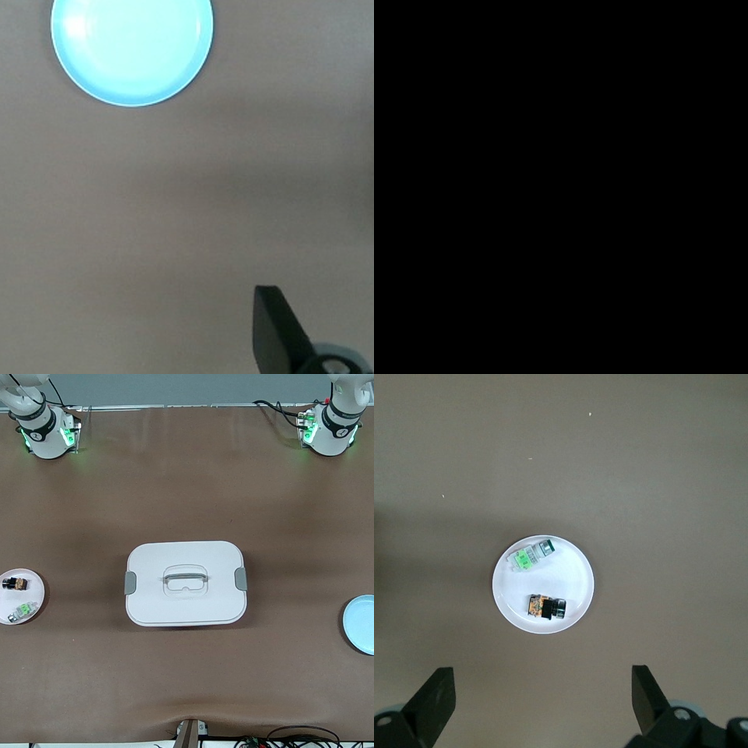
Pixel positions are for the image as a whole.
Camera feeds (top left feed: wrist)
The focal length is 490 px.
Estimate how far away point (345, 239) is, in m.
0.623
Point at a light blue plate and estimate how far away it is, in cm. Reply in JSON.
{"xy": [132, 23], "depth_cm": 57.0}
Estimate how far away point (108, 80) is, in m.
0.578
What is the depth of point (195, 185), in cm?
60.7
